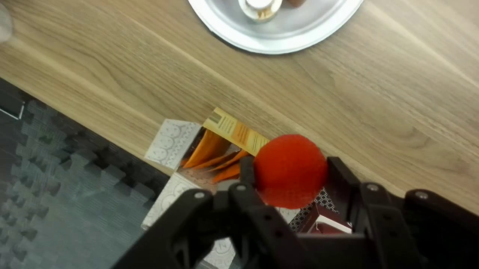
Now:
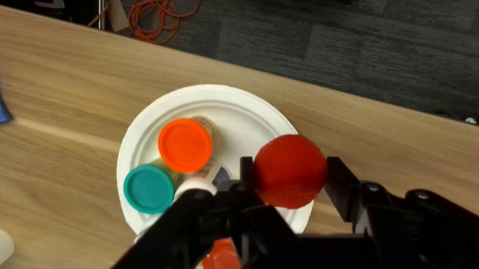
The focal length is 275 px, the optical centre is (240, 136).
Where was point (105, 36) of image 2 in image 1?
out of view
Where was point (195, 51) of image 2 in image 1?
out of view
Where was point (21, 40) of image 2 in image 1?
out of view
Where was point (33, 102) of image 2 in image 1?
out of view
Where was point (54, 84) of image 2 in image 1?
out of view
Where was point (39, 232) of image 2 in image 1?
out of view
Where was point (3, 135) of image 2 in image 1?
out of view
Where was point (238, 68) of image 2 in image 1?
out of view
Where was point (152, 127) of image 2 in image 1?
out of view
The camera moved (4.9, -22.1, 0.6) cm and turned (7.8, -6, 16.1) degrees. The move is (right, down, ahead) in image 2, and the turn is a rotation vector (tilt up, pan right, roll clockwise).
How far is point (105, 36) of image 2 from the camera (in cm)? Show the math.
Same point in image 1: out of view, so can't triangulate
Depth by eye: about 29.5 cm
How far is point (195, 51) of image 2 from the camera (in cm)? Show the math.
Same point in image 1: out of view, so can't triangulate
Depth by eye: about 136.1 cm
